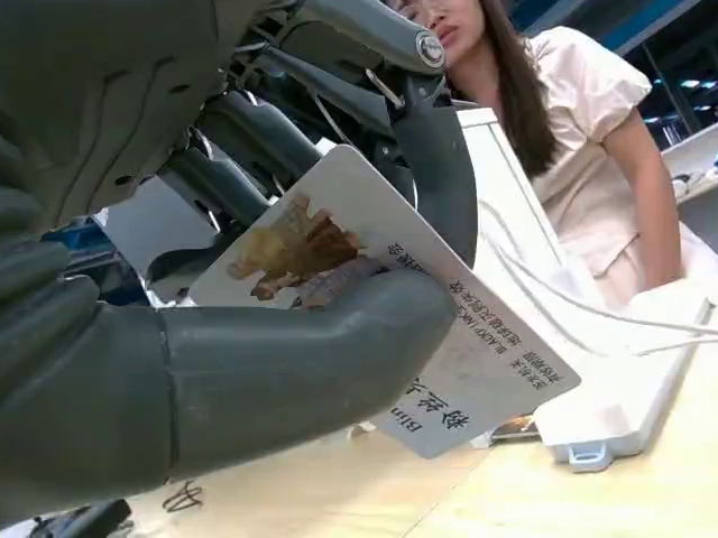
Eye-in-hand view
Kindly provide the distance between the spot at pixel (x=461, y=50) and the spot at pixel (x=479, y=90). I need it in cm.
The estimated distance from the spot at pixel (x=479, y=90) to the spot at pixel (x=461, y=50) is 5.9 centimeters.
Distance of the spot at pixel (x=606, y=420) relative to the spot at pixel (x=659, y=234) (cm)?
The actual distance between the spot at pixel (x=659, y=234) and the spot at pixel (x=606, y=420) is close to 51.1 centimeters.
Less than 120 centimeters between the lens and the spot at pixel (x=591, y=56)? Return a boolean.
true
